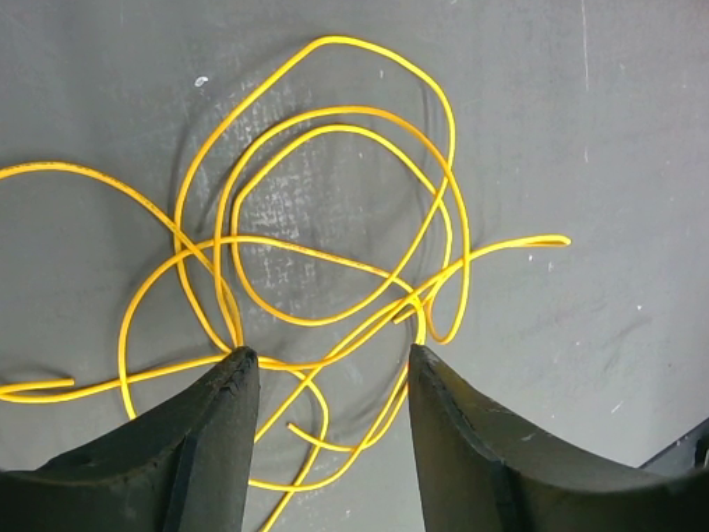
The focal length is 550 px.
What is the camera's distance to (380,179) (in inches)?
7.84

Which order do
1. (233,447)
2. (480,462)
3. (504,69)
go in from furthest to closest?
(504,69)
(233,447)
(480,462)

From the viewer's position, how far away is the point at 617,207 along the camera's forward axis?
0.286 metres

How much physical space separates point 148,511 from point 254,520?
0.162 m

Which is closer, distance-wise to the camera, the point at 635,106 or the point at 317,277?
the point at 317,277

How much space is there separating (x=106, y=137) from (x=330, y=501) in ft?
0.551

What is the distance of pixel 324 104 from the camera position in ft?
0.588

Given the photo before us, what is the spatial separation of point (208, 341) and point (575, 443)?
250 millimetres

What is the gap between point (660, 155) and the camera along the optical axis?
0.295 metres

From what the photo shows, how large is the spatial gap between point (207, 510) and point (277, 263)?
4.12 inches

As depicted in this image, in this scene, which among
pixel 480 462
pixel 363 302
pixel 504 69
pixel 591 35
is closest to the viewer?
pixel 480 462

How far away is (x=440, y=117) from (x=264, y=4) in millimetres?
77

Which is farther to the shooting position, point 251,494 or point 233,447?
point 251,494

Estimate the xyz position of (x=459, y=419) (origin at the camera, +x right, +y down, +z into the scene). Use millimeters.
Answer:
(18, 26, 92)

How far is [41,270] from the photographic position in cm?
14.4

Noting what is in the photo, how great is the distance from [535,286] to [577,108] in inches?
3.26

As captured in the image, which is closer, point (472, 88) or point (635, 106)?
point (472, 88)

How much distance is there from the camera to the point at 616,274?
0.302m

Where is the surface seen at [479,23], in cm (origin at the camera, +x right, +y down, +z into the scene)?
(4.6, -8.9, 20.6)

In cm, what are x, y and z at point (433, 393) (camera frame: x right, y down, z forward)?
(1.6, 2.5, 10.9)

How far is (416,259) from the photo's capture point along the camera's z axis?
21.9cm

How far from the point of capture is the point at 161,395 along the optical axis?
17.2 centimetres

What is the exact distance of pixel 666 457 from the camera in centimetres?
40.7
